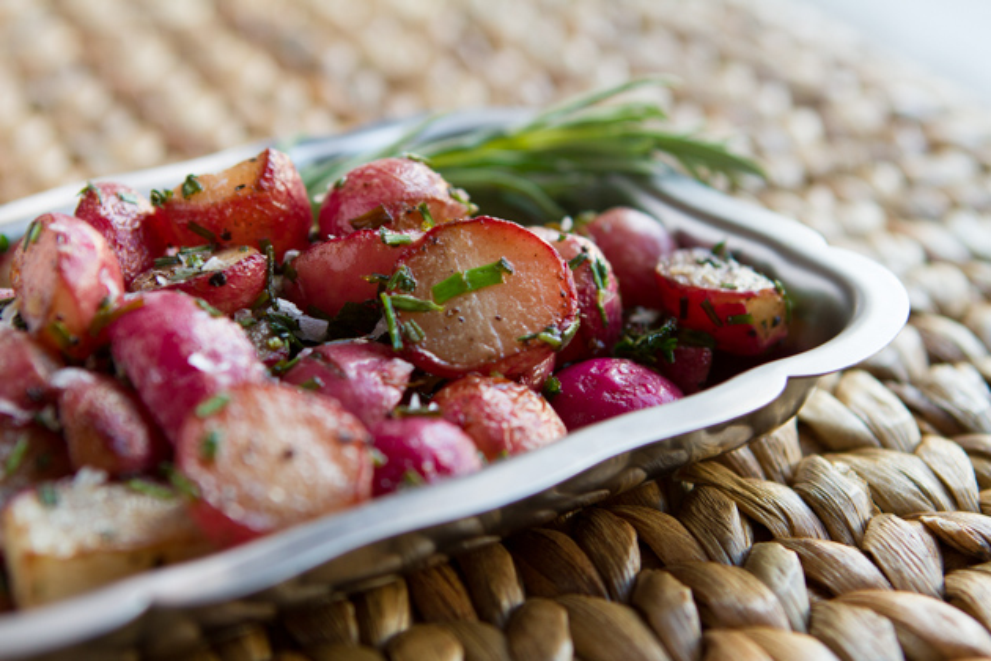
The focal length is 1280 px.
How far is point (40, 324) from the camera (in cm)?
18.0
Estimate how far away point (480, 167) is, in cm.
28.1
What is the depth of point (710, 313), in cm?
22.2
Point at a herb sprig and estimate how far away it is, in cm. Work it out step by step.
Position in the image: (557, 153)
Endpoints: (305, 169), (749, 159)
Span in the image = sqrt((749 - 305)^2 + (169 - 159)^2) = 444 px
Actual span ≈ 9.9 cm
Depth = focal length * actual span / span in the image = 1280 * 9.9 / 444 = 28.5 cm
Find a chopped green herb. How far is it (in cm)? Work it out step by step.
Position in the image: (471, 280)
Endpoints: (433, 295), (512, 265)
Span in the image = sqrt((512 - 433)^2 + (295 - 265)^2) = 85 px
Actual span ≈ 1.3 cm
Depth = focal length * actual span / span in the image = 1280 * 1.3 / 85 = 19.6 cm
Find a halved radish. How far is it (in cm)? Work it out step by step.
Position in the image: (480, 299)
Endpoints: (384, 304), (576, 295)
Span in the image = sqrt((576 - 384)^2 + (304 - 295)^2) = 192 px
Actual span ≈ 3.0 cm
Depth = focal length * actual span / span in the image = 1280 * 3.0 / 192 = 20.0 cm
